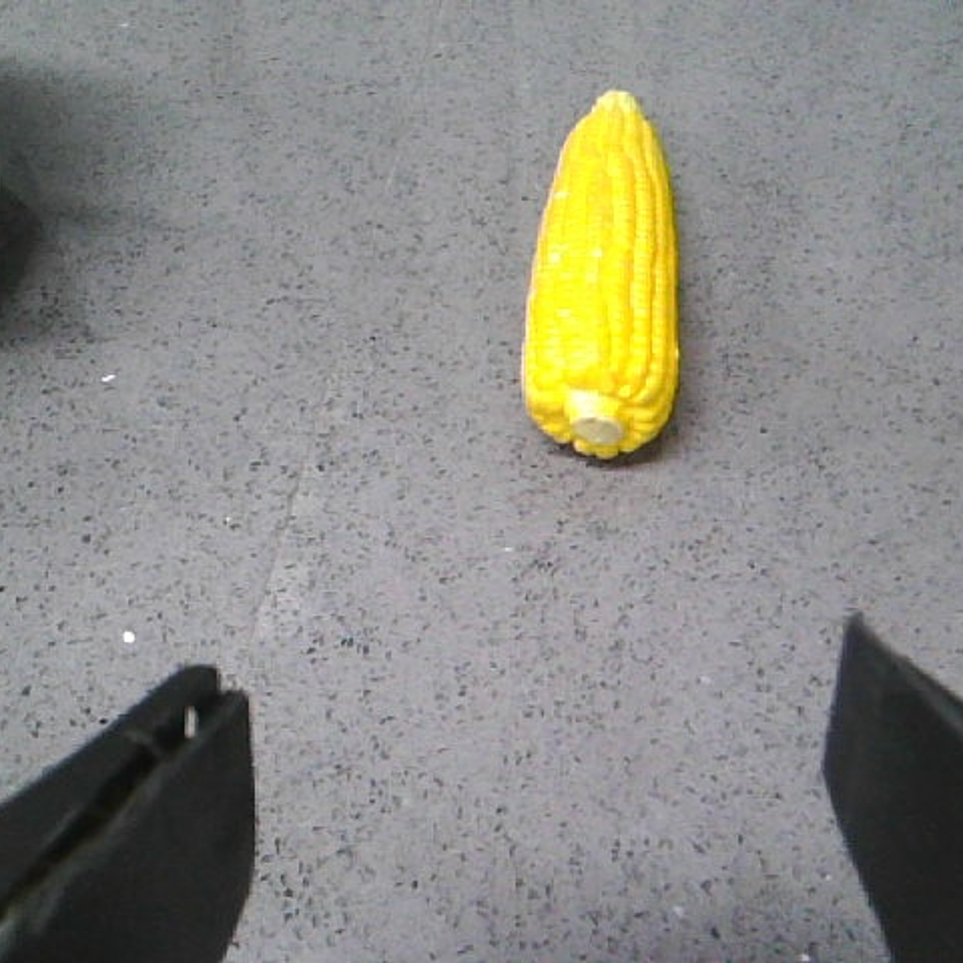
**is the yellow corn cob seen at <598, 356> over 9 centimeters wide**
nope

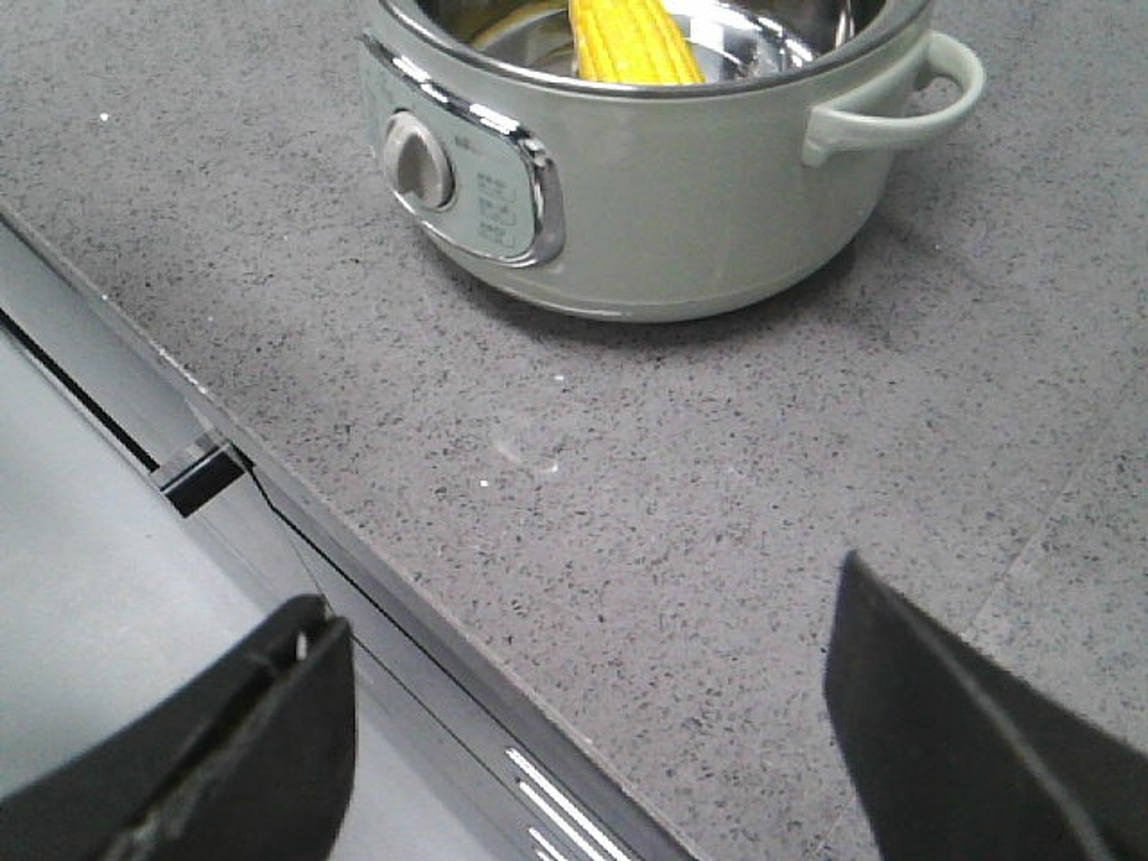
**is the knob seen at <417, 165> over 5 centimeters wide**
nope

